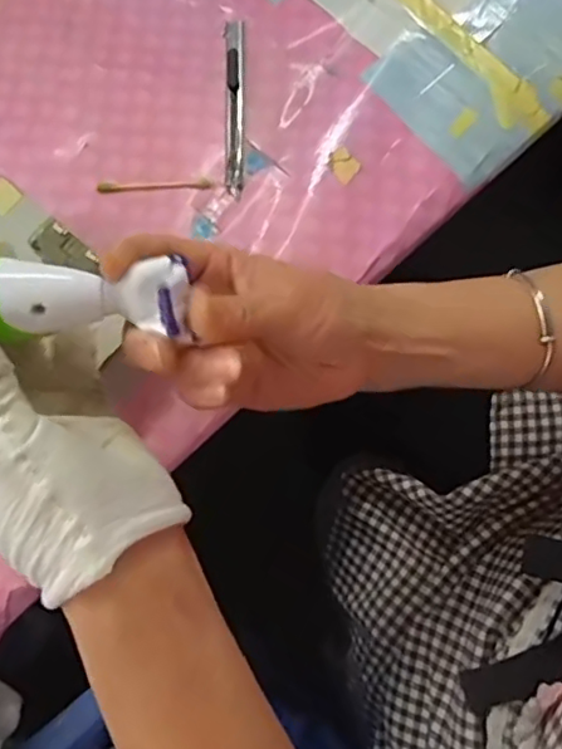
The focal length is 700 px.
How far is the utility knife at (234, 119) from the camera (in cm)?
45.3
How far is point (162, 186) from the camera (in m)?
0.439
